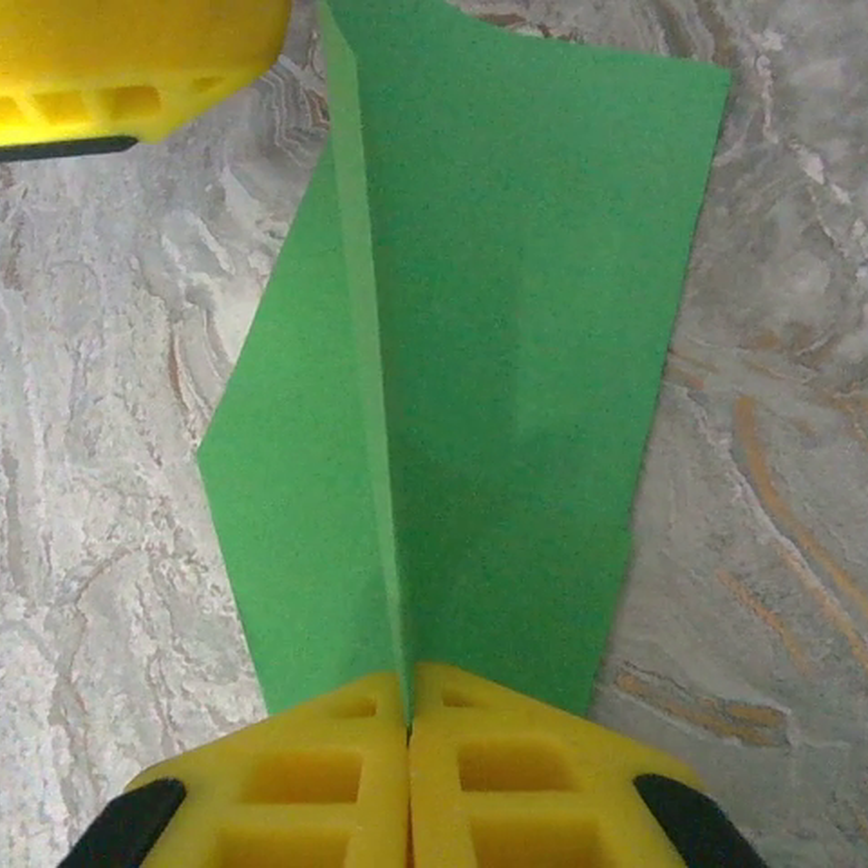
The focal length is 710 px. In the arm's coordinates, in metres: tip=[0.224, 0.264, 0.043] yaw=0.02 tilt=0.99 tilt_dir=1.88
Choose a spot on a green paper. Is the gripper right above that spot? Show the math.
Green paper: at (422, 452)
Where the gripper would land: (477, 721)
Gap right in the picture ≈ -0.006 m
Gap up in the picture ≈ 0.047 m
Picture right, in the arm's axes = (cos(yaw), sin(yaw)) = (cos(0.02), sin(0.02)) = (1.000, 0.020)
Picture up, in the arm's axes = (-sin(yaw), cos(yaw)) = (-0.020, 1.000)
Move = gap right × picture right + gap up × picture up = -0.006 × (1.000, 0.020) + 0.047 × (-0.020, 1.000) = (-0.007, 0.047) m
Target = tip + move = (0.224, 0.264) + (-0.007, 0.047) = (0.217, 0.311) m
Distance to move = √((-0.007)² + 0.047²) = 0.048 m
Lined up (within 0.02 m)? 0.048 ≥ 0.02, so no
